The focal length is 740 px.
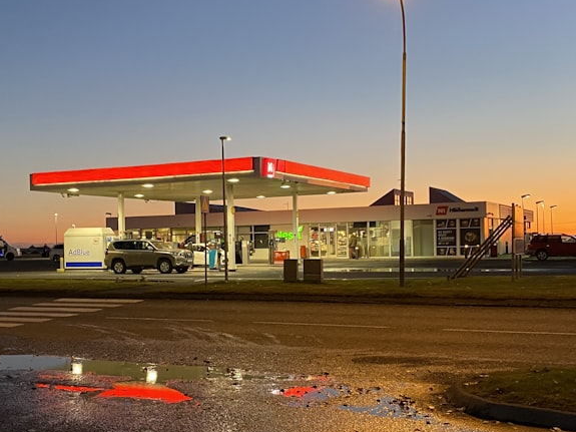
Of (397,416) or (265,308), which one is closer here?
(397,416)

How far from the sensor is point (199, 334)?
14.7m

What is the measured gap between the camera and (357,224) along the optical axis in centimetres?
6626

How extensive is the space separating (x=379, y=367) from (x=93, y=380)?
409cm

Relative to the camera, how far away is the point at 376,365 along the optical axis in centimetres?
1091

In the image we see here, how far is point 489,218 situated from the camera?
63.5 meters

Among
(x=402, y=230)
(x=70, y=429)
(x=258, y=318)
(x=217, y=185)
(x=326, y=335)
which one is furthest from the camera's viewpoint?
(x=217, y=185)

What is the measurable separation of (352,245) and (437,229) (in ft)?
24.3

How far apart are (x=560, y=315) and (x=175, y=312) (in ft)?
31.0

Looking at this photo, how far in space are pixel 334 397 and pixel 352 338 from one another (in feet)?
17.1

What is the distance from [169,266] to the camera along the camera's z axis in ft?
128

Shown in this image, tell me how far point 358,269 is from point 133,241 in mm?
12750

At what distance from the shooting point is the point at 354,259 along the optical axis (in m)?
63.3

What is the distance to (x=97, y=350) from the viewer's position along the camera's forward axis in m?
12.7

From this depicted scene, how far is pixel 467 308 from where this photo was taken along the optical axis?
1955 cm

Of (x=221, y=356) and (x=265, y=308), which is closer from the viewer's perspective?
(x=221, y=356)

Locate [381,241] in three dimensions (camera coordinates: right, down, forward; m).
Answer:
(8.27, 2.29, 66.74)

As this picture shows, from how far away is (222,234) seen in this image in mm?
56775

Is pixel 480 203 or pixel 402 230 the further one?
pixel 480 203

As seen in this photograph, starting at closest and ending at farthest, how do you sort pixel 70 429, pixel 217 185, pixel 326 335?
pixel 70 429
pixel 326 335
pixel 217 185

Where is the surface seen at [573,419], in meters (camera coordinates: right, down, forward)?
(2.77, 1.99, 7.33)

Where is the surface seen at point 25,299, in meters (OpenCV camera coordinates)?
(-8.88, 2.81, 24.19)

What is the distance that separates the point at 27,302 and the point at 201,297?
561 cm
